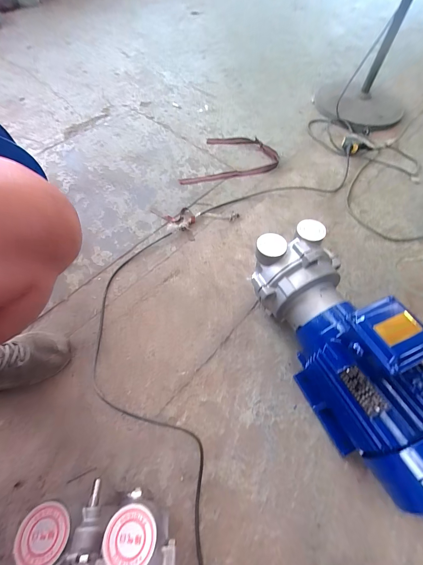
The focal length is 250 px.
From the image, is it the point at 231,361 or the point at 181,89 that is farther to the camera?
the point at 181,89

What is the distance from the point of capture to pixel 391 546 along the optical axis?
0.470 meters

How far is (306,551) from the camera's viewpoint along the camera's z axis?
0.463 meters

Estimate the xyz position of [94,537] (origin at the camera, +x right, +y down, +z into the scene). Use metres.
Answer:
(-0.154, 0.336, 0.334)

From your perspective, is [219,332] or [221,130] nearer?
[219,332]

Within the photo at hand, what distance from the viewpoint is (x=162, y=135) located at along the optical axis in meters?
1.129

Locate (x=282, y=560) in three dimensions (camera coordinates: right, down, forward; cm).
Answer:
(12.9, 50.4, 45.9)

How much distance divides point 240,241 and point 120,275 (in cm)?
39.4

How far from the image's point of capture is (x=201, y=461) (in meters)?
0.521

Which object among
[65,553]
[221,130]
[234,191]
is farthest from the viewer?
[221,130]

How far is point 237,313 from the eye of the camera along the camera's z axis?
711 mm

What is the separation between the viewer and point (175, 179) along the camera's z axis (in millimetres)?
989

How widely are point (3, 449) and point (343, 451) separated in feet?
2.397

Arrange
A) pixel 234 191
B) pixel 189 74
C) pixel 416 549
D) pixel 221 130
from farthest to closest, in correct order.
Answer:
pixel 189 74 → pixel 221 130 → pixel 234 191 → pixel 416 549

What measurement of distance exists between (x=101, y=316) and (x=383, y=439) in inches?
26.73

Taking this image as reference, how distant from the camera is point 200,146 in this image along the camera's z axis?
3.555 feet

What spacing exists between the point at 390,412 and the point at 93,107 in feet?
5.259

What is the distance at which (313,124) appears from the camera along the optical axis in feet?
3.870

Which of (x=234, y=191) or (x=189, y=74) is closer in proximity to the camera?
(x=234, y=191)

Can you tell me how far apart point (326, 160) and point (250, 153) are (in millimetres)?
322

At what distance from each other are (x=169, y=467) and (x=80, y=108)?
1.553 meters

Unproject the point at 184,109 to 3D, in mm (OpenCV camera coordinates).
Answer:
(-134, -849, 1242)

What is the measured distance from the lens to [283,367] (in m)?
0.635
